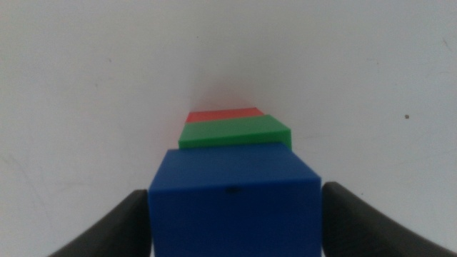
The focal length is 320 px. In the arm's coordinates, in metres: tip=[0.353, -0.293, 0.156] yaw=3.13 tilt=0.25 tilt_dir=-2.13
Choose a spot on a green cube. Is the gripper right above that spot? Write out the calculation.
Green cube: at (235, 132)
Spot straight below the gripper: (239, 212)
Error right in the picture ~ 0.009 m
Error up in the picture ~ 0.019 m
Picture right, in the arm's axes = (cos(yaw), sin(yaw)) = (cos(3.13), sin(3.13)) = (-1.000, 0.012)
Picture up, in the arm's axes = (-sin(yaw), cos(yaw)) = (-0.012, -1.000)
Move = error right * picture right + error up * picture up = 0.009 * (-1.000, 0.012) + 0.019 * (-0.012, -1.000) = (-0.009, -0.019) m
New position = tip + move = (0.353, -0.293) + (-0.009, -0.019) = (0.344, -0.312) m
Length of the move = sqrt((-0.009)**2 + (-0.019)**2) = 0.021 m
Lined up (within 0.02 m)? 0.021 >= 0.02, so no
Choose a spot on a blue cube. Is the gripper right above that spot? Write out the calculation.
Blue cube: at (234, 207)
Spot straight below the gripper: (239, 212)
Error right in the picture ~ -0.002 m
Error up in the picture ~ 0.004 m
Picture right, in the arm's axes = (cos(yaw), sin(yaw)) = (cos(3.13), sin(3.13)) = (-1.000, 0.012)
Picture up, in the arm's axes = (-sin(yaw), cos(yaw)) = (-0.012, -1.000)
Move = error right * picture right + error up * picture up = -0.002 * (-1.000, 0.012) + 0.004 * (-0.012, -1.000) = (0.002, -0.004) m
New position = tip + move = (0.353, -0.293) + (0.002, -0.004) = (0.355, -0.297) m
Length of the move = sqrt(0.002**2 + (-0.004)**2) = 0.004 m
Lined up (within 0.02 m)? 0.004 < 0.02, so yes
